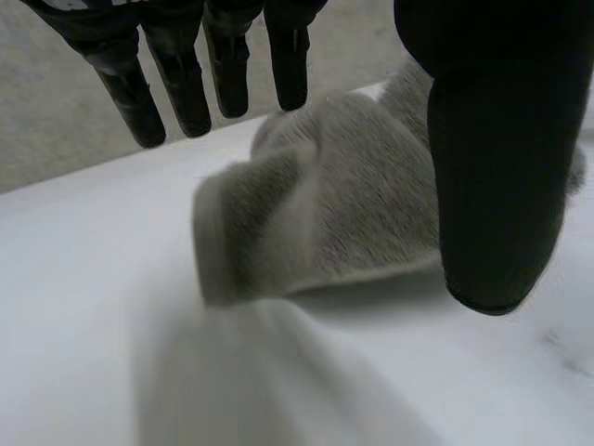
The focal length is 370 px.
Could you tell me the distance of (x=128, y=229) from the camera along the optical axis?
0.46 meters

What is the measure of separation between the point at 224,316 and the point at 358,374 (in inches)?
5.48

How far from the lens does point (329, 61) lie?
779mm

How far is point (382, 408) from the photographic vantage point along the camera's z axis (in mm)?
291

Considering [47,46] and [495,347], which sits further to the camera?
[47,46]

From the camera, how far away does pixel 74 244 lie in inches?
17.36

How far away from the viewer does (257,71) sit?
71.6 cm

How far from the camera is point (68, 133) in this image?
608 millimetres

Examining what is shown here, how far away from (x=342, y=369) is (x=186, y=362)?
0.14 m

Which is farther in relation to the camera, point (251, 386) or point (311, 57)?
point (311, 57)

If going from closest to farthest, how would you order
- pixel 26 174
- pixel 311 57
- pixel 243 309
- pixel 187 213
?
pixel 243 309
pixel 187 213
pixel 26 174
pixel 311 57

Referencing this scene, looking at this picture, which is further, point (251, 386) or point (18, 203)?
point (18, 203)

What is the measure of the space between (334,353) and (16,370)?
10.86 inches

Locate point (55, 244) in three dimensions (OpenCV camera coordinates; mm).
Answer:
(-297, 23, 443)

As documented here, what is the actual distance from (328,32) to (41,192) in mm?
612

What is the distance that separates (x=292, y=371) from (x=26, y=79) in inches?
23.48

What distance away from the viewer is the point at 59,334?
33.9cm

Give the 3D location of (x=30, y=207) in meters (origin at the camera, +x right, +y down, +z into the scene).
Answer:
(-0.391, -0.027, 0.527)

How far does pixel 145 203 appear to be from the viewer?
50.7cm

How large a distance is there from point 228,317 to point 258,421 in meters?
0.10

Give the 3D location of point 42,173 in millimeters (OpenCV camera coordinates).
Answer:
(-433, -89, 612)

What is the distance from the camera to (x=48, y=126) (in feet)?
1.94

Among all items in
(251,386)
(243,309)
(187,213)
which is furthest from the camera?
(187,213)
